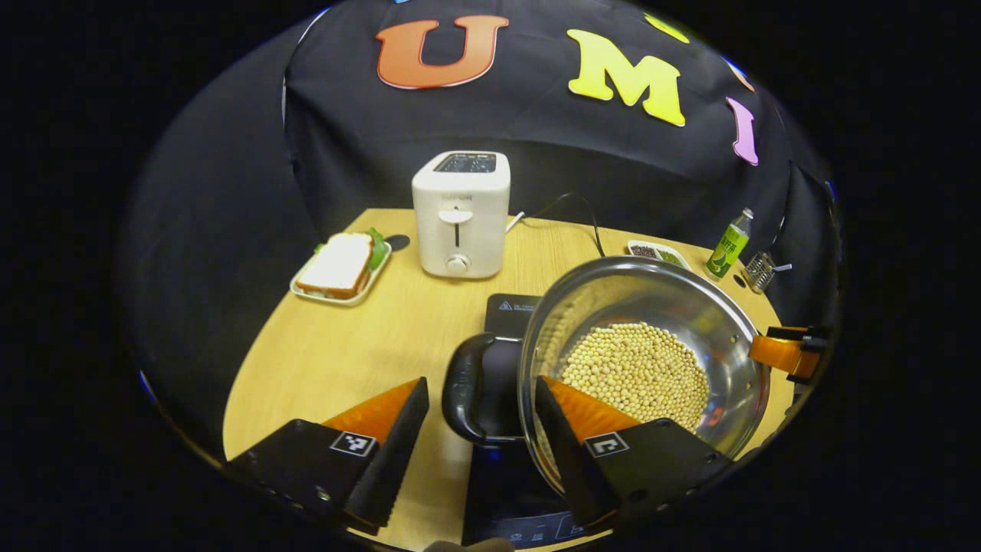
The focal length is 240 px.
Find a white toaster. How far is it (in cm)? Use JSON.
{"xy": [461, 182], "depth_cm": 24.5}
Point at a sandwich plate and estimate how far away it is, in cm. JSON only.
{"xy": [355, 300], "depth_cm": 27.1}
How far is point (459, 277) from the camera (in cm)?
34.1
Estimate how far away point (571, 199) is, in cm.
53.0
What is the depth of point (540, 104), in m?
0.372
